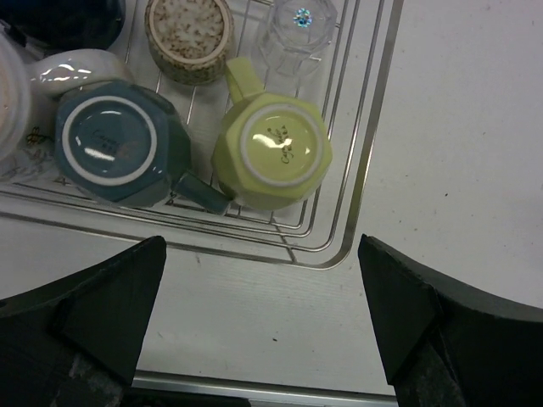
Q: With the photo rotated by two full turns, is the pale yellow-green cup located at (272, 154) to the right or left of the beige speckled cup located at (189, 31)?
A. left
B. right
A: B
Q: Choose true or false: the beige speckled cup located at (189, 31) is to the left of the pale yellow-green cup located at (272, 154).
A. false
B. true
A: B
